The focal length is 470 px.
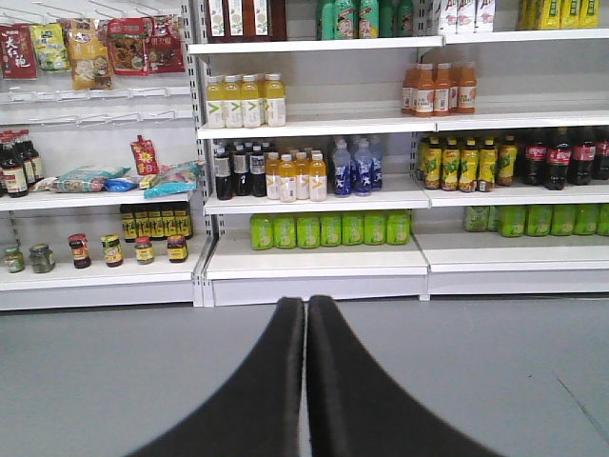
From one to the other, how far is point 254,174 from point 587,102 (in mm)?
1427

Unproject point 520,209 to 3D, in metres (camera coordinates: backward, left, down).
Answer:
(-1.987, -0.920, -0.016)

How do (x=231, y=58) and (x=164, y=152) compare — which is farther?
(x=164, y=152)

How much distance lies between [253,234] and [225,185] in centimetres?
25.3

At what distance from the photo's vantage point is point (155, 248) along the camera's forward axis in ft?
6.810

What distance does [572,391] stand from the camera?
140.8 centimetres

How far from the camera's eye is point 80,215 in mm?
2120

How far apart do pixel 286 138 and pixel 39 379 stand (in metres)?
1.250

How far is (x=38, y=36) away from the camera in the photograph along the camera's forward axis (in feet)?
6.190

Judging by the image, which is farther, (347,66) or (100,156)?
(100,156)

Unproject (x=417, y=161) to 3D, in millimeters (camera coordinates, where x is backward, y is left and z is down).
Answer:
(-2067, -506, -230)

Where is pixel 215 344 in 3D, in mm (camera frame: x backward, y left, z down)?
(-1700, 310, 469)

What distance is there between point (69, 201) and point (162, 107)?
1.775 feet

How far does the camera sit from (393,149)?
208.4 centimetres

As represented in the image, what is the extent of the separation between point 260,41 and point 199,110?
48.1cm

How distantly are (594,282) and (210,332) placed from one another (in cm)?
149.8

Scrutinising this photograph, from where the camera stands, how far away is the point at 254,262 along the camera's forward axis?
1928 millimetres

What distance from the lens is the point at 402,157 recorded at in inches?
82.53

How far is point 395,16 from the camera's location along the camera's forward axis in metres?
1.848

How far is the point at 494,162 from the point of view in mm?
1835

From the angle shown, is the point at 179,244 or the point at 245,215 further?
the point at 245,215
